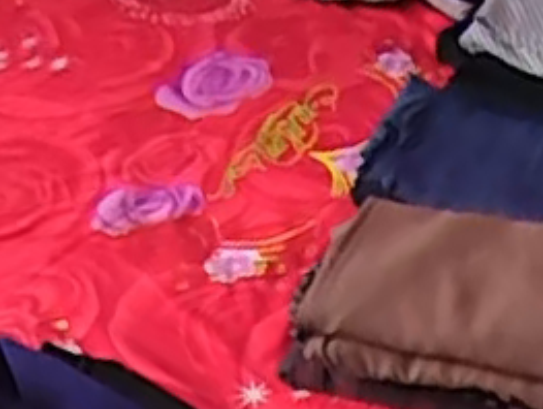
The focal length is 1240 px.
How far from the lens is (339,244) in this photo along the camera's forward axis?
110.3 centimetres

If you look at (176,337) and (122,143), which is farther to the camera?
(122,143)

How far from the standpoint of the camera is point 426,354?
3.506ft

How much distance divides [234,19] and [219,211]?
333 mm

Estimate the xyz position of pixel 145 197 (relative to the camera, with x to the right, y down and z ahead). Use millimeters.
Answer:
(-138, -8, 1398)

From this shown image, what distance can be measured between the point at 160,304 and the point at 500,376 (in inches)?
15.40

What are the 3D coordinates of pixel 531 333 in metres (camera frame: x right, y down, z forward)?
(0.213, 0.106, 1.002)

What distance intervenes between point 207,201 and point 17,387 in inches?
13.71

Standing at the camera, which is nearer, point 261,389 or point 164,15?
point 261,389

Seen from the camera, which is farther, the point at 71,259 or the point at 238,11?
the point at 238,11

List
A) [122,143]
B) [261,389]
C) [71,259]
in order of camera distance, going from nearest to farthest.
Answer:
[261,389] < [71,259] < [122,143]

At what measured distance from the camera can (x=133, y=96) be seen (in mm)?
1561

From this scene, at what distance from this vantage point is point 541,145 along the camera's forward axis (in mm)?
1228

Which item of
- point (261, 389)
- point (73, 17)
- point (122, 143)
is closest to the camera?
point (261, 389)

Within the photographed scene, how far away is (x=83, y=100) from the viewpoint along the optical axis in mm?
1552

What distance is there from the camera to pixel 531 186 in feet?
3.894

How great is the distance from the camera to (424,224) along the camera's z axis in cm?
111.6

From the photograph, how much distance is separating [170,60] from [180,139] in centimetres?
15.5

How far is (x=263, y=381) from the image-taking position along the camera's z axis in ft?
3.788

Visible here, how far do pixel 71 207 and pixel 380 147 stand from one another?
1.194 ft

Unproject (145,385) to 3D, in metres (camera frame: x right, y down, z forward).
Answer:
(-0.114, 0.165, 1.146)

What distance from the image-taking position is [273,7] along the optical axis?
5.181ft

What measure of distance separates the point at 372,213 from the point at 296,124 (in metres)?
0.332
